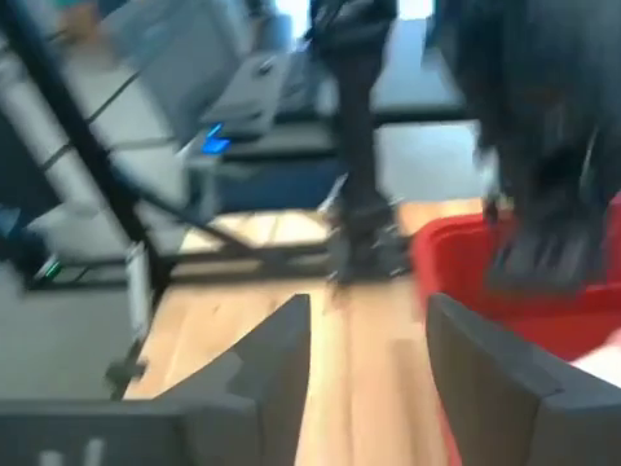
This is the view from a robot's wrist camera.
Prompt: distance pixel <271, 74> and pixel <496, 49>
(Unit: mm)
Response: 1172 millimetres

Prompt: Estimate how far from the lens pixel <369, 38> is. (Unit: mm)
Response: 443 millimetres

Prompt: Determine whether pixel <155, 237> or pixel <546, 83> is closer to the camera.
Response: pixel <546, 83>

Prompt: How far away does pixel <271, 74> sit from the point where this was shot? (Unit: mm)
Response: 1262 millimetres

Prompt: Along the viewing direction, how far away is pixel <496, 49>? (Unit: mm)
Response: 177 millimetres

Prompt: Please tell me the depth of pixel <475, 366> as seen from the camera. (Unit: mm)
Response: 75 millimetres

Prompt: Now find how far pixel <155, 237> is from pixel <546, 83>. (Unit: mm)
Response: 662 millimetres

